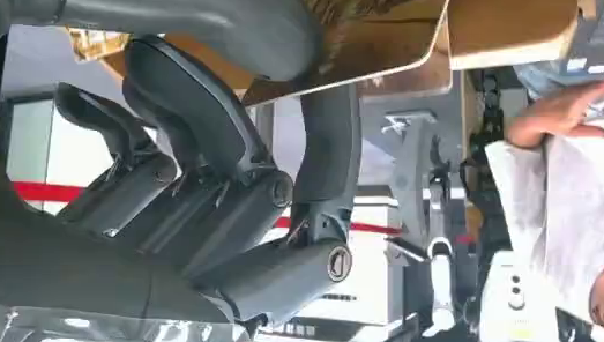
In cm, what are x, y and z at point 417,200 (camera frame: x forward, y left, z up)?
(344.5, -79.7, -20.1)

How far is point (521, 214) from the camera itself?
96.0cm

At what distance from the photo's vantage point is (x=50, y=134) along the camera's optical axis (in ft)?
9.421

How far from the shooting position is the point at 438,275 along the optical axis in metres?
1.979

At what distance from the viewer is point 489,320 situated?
189.0 centimetres

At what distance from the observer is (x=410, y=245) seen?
10.448 ft

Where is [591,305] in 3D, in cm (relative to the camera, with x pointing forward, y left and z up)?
(85.6, -50.1, -23.3)

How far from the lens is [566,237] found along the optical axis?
90.9cm

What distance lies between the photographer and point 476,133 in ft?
7.085

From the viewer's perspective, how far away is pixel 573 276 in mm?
888

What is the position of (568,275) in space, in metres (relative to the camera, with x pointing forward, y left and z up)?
(0.893, -0.481, -0.188)

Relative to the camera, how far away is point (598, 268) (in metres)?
0.864
